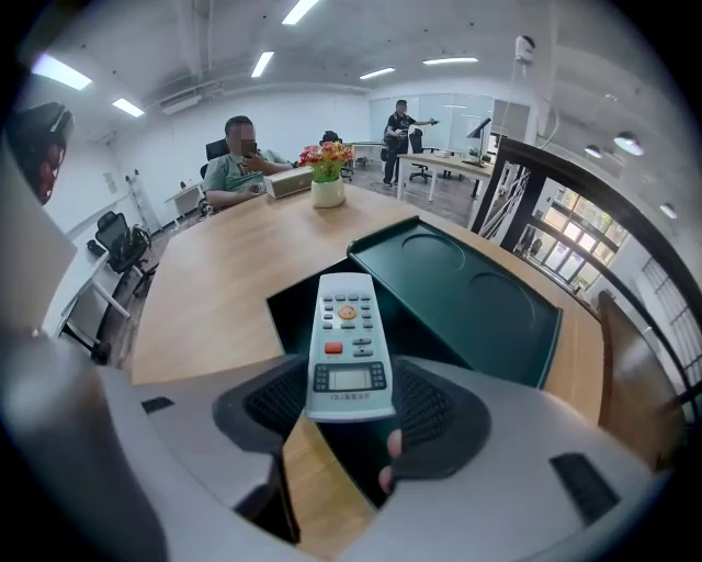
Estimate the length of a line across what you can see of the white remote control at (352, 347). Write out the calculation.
Actual size ≈ 5.0 cm
Opposite edges: (310, 347), (386, 347)
Apparent size = 386 − 310 = 76 px
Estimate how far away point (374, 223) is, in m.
0.41
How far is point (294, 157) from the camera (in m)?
4.45
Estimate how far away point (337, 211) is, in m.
0.47
